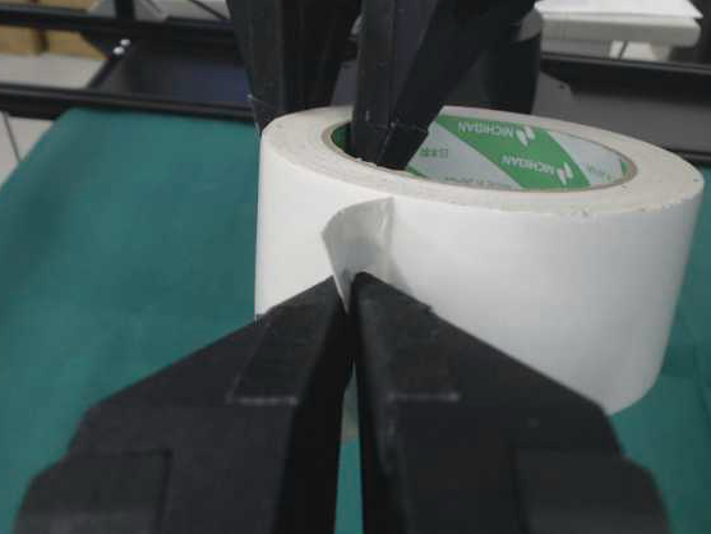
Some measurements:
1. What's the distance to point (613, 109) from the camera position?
Around 26.2 in
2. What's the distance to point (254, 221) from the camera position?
Around 20.5 in
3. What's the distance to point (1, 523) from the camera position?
Around 13.9 in
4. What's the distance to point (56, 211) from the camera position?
Around 20.5 in
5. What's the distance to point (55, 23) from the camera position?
Around 28.0 in
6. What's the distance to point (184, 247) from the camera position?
Around 19.7 in
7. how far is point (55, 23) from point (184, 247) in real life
Around 12.9 in
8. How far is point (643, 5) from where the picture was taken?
Around 34.6 in
